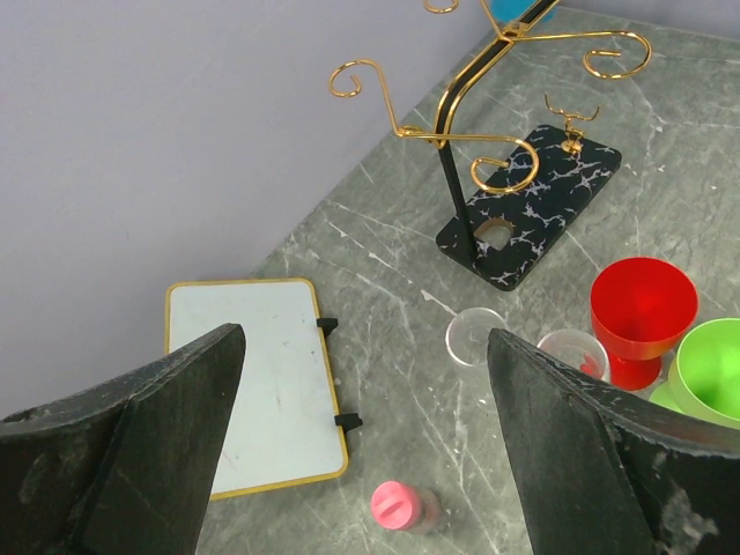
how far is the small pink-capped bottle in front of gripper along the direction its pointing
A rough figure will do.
Close to 26mm.
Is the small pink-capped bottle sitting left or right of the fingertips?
The small pink-capped bottle? right.
